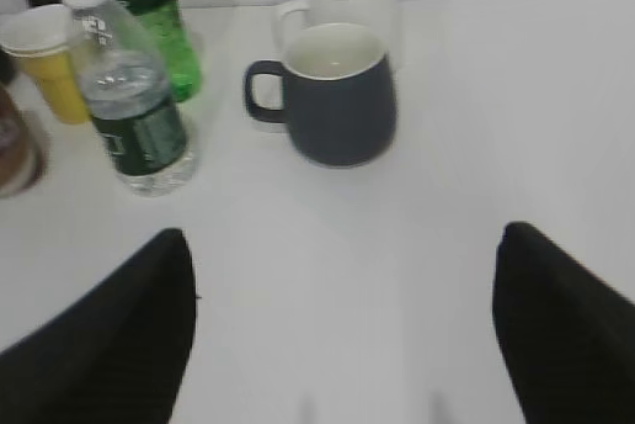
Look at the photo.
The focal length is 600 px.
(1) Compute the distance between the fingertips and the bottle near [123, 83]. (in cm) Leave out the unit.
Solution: 31.4
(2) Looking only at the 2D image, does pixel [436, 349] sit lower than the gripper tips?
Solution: yes
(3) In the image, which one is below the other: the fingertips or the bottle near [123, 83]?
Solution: the fingertips
